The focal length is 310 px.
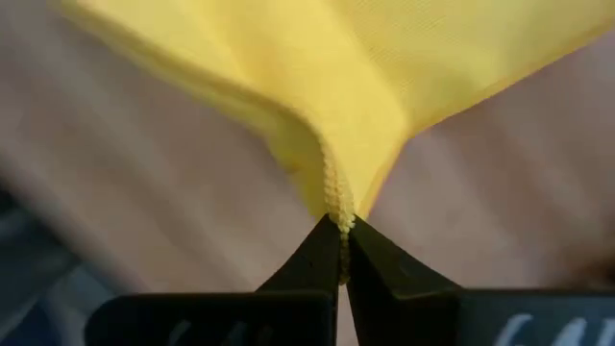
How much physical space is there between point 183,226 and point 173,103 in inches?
3.80

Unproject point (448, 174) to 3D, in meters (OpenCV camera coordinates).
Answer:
(0.085, 0.000, 0.194)

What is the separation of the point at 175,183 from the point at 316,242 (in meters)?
0.18

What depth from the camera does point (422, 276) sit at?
0.207 feet

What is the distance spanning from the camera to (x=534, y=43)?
0.523ft

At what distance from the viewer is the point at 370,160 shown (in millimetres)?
173

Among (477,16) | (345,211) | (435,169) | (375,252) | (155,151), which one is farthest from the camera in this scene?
(155,151)

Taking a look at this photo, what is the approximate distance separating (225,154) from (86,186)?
0.13 m

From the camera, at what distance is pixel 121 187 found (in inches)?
9.57

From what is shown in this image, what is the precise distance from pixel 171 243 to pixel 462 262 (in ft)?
0.73

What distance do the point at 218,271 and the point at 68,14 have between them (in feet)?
0.68

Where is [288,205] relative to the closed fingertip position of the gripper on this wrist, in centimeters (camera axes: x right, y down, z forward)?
(-2.7, 0.3, 11.3)

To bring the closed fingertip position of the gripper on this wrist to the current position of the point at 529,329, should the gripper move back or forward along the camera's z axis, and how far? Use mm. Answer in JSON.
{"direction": "back", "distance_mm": 73}

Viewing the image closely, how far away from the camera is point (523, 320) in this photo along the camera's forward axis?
1.40 inches

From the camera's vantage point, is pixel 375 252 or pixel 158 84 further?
pixel 158 84

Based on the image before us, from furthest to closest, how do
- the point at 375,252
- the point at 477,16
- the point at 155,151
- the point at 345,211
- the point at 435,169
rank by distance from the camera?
1. the point at 155,151
2. the point at 435,169
3. the point at 477,16
4. the point at 345,211
5. the point at 375,252

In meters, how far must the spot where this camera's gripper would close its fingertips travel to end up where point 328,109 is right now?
0.08

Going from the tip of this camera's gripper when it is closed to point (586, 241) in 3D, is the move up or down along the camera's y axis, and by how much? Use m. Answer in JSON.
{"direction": "down", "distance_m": 0.023}

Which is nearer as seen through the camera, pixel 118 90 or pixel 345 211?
pixel 345 211

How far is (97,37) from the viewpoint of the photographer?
202 millimetres

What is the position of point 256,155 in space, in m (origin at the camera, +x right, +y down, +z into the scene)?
(-0.038, -0.013, 0.213)

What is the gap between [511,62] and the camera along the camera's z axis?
0.16m

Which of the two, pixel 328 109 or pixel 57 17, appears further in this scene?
pixel 57 17

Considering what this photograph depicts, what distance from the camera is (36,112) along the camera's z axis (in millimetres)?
232

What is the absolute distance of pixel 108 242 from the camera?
26.6 cm

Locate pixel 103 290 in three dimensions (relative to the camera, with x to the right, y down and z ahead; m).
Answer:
(-0.196, 0.109, 0.289)

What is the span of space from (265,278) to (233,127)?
4.84 inches
